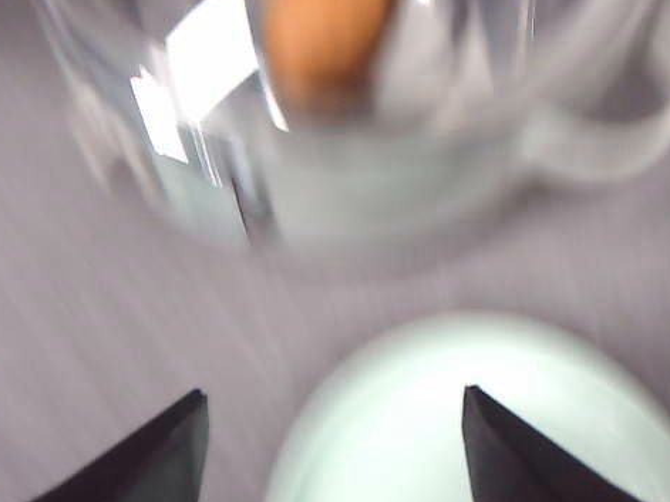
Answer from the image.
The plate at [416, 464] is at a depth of 12.1 inches.
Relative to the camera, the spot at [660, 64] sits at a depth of 9.6 inches.
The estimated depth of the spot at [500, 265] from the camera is 13.5 inches.
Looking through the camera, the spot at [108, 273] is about 13.2 inches away.
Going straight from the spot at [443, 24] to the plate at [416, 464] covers 8.9 inches.
